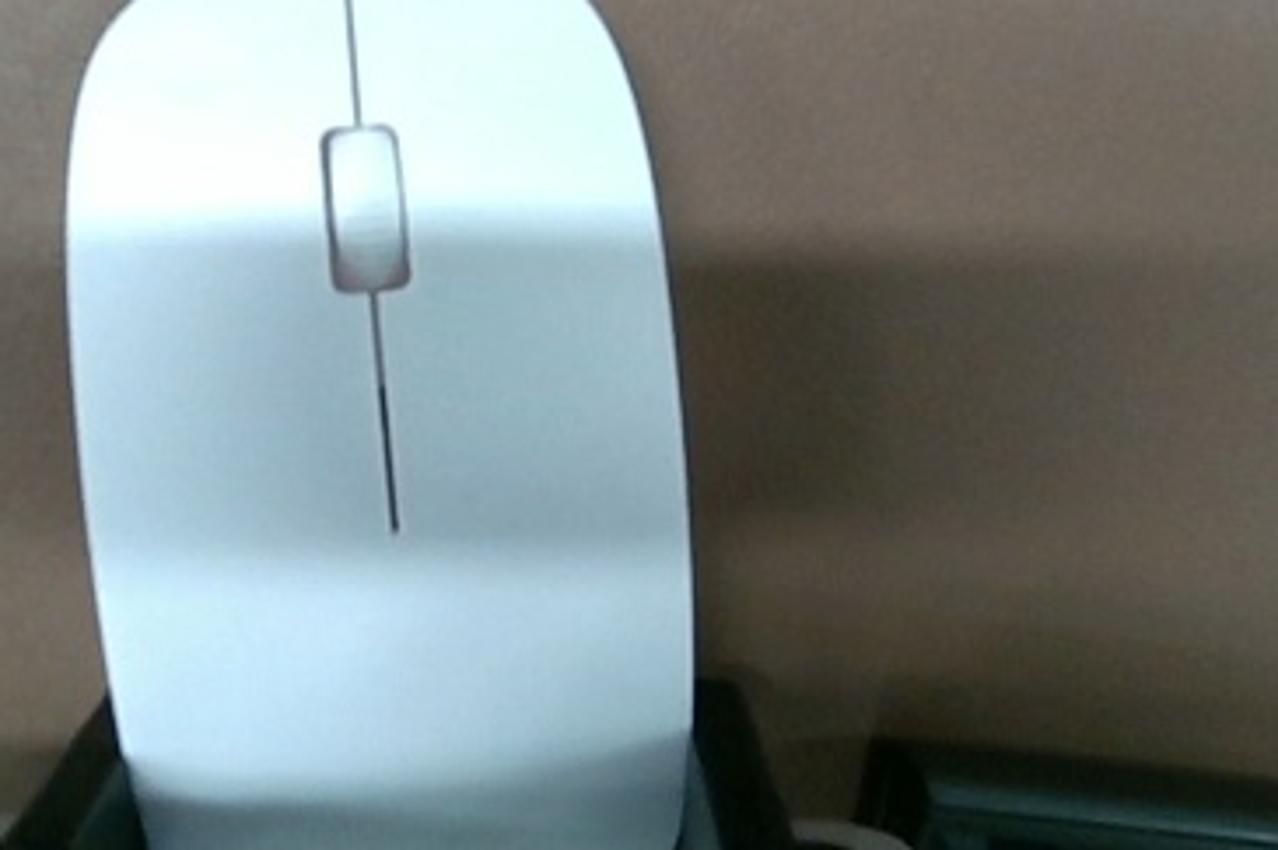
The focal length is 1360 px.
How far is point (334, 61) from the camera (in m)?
0.134
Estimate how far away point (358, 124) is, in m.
0.134
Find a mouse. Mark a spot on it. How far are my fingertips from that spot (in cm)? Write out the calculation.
Where the fingertips would meet: pixel (423, 748), depth ≈ 16.4 cm
Mouse: pixel (376, 341), depth ≈ 13.3 cm
Ahead = object depth − fingertip depth = 13.3 − 16.4 = -3.1 cm
Right of the fingertips ≈ -0.3 cm
Down from the fingertips ≈ -5.2 cm
Distance = √(ahead² + right² + down²) = √((-3.1)² + (-0.3)² + (-5.2)²) = 6.1 cm
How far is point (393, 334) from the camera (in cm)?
13.3
